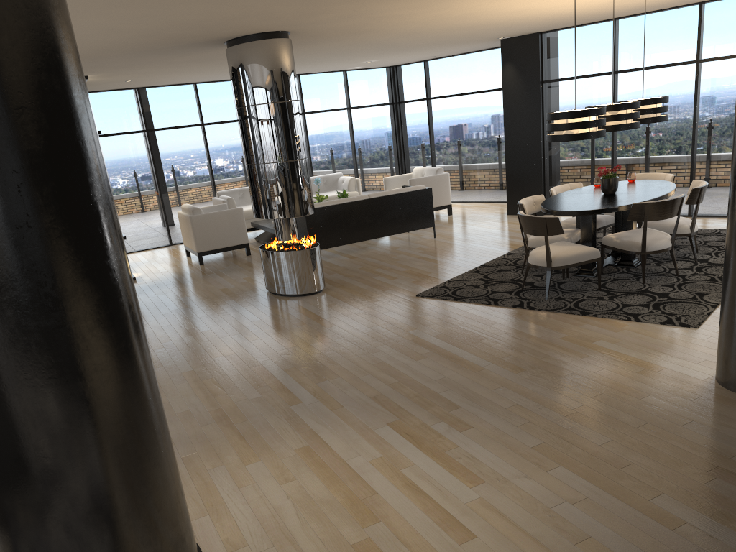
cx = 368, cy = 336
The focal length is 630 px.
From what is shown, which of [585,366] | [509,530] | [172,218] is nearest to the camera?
[509,530]

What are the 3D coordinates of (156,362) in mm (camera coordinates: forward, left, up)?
(5613, 1873, -228)

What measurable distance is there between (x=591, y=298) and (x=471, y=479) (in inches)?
126

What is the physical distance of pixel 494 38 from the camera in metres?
9.65

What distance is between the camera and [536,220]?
19.2 feet

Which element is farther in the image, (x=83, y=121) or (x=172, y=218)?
(x=172, y=218)

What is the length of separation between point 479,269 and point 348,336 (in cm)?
239

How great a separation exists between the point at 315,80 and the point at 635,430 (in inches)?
414

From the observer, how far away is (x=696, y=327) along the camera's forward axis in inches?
195

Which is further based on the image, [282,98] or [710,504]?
[282,98]

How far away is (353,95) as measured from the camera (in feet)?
41.4

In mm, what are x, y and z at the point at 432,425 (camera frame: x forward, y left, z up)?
(3926, -398, -547)

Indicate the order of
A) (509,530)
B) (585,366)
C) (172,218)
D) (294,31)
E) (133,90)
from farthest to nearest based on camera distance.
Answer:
(172,218), (133,90), (294,31), (585,366), (509,530)

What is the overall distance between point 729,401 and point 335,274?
201 inches

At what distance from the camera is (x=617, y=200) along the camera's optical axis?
249 inches

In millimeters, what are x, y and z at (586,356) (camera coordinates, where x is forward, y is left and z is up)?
(4664, -1603, -147)

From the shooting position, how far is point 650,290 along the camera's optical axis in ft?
19.4

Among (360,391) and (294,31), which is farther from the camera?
(294,31)

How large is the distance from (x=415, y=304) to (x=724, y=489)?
3779 mm

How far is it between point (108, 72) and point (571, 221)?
6132 mm

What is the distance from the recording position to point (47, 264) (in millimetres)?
1912

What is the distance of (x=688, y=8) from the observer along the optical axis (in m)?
8.21

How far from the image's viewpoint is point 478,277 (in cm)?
708
